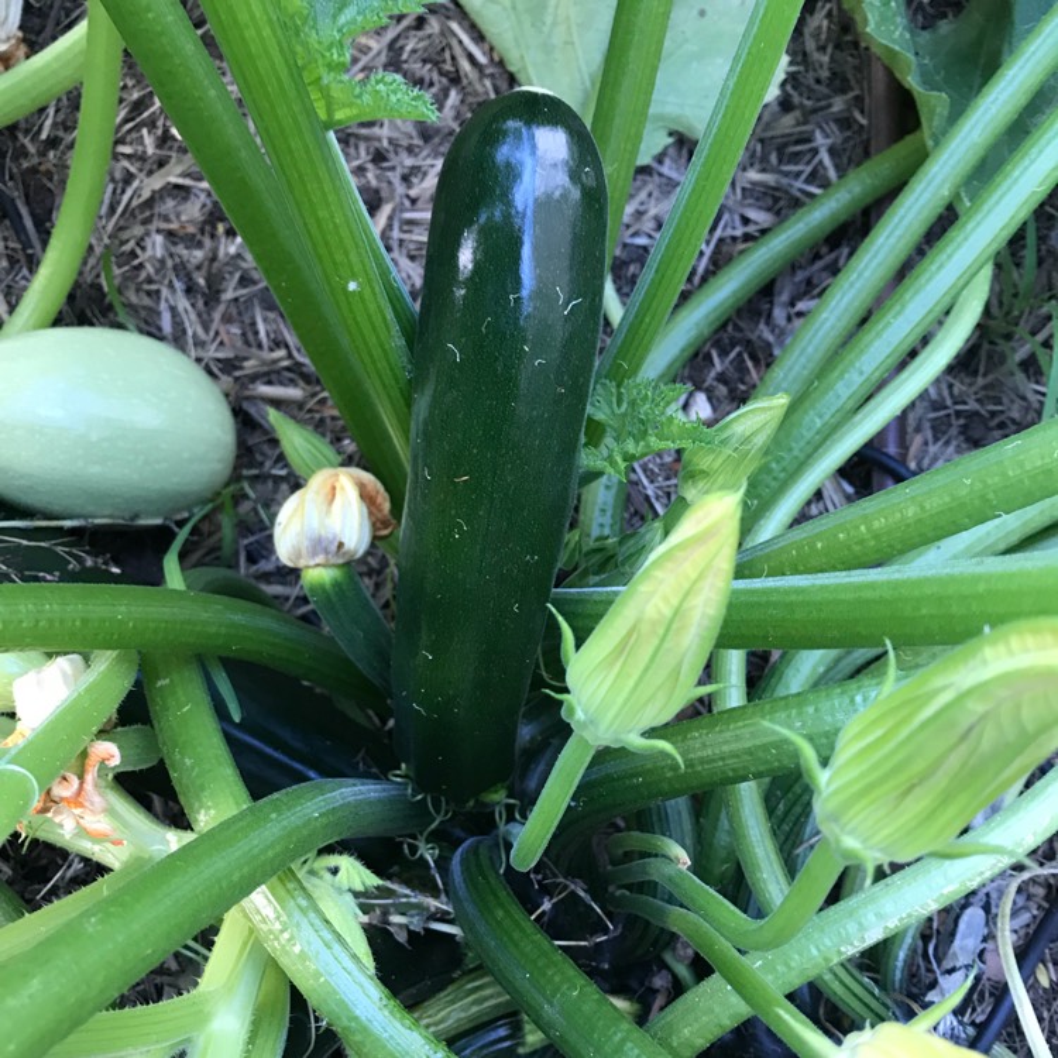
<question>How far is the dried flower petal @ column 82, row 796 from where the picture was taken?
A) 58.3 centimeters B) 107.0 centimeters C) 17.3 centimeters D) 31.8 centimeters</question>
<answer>A</answer>
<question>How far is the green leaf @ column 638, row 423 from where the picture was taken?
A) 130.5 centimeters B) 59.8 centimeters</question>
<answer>B</answer>
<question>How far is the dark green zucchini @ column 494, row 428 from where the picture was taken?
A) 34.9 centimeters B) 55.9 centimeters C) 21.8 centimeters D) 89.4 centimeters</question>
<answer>B</answer>
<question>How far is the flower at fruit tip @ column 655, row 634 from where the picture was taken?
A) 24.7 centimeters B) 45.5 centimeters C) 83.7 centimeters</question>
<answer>B</answer>
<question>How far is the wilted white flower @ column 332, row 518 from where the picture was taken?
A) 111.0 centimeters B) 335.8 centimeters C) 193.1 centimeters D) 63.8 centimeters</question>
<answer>D</answer>
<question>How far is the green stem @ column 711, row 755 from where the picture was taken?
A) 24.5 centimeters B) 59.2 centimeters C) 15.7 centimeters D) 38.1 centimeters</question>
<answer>B</answer>
